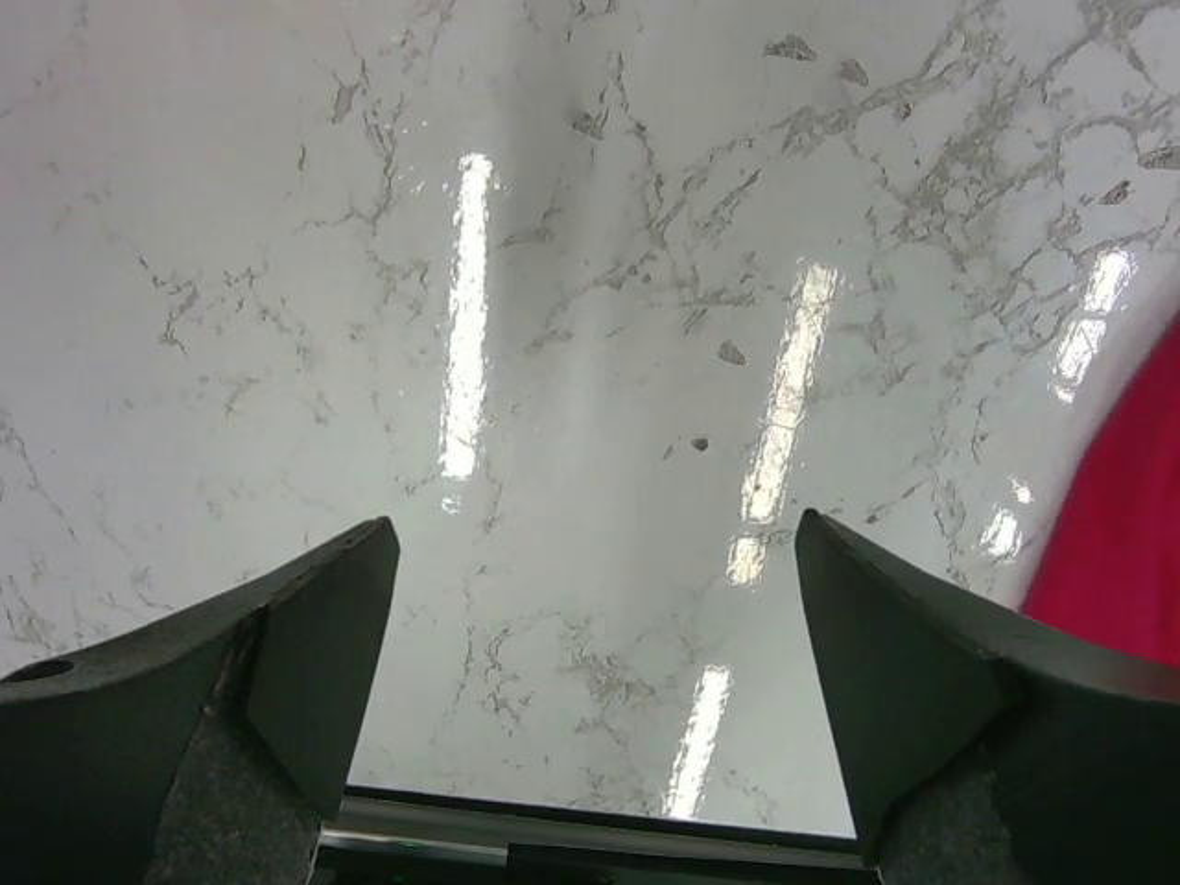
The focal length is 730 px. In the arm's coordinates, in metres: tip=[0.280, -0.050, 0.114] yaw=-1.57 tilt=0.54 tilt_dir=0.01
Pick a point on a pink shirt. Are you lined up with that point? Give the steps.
Pink shirt: pixel (1129, 526)
Spot straight below the gripper: (597, 398)
Gap right in the picture ≈ 0.197 m
Gap up in the picture ≈ -0.049 m
Picture right, in the arm's axes = (cos(yaw), sin(yaw)) = (cos(-1.57), sin(-1.57)) = (0.001, -1.000)
Picture up, in the arm's axes = (-sin(yaw), cos(yaw)) = (1.000, 0.001)
Move = gap right · picture right + gap up · picture up = 0.197 · (0.001, -1.000) + (-0.049) · (1.000, 0.001) = (-0.049, -0.197) m
Goal = tip + move = (0.280, -0.050) + (-0.049, -0.197) = (0.231, -0.247) m
Distance to move = √((-0.049)² + (-0.197)²) = 0.203 m
Lined up (within 0.02 m)? 0.203 ≥ 0.02, so no
